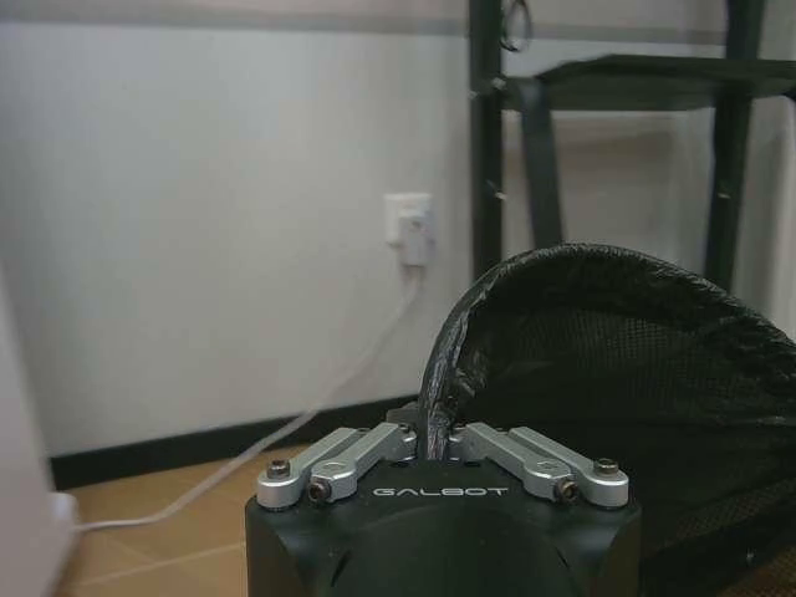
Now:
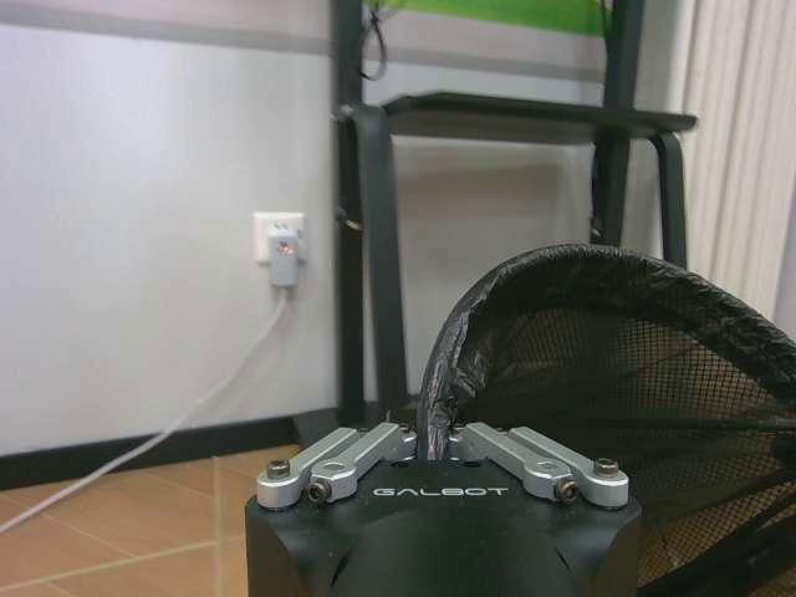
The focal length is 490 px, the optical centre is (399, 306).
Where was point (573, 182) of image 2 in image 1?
[687, 148]
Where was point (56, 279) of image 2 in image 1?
[211, 267]
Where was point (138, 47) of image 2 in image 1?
[282, 40]
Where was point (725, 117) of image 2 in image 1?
out of view
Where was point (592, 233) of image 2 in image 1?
[717, 197]
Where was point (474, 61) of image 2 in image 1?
[590, 31]
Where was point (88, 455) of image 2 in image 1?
[242, 435]
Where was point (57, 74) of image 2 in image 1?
[212, 71]
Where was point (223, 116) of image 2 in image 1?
[358, 101]
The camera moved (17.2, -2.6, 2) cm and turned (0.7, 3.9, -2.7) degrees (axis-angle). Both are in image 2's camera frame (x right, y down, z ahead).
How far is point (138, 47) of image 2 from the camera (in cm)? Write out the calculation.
In image 1: (282, 40)
Lens distortion: small
Corrected for the turn = (282, 40) rotated by (-0.7, -3.9, 2.7) degrees = (260, 37)
Disparity in x = 260 - 138 = 122 px
Pixels from centre = 260 - 399 = -139 px
Depth = (focal length · move right - pixels from centre · move ahead) / disparity = (490 · 17.2 - (-139) · 2) / 122 = (8428 - (-278)) / 122 = 8706 / 122 = 71.4 cm
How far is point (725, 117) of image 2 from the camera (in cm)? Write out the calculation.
In image 1: out of view, so can't triangulate
Depth by eye ≈ 92.7 cm
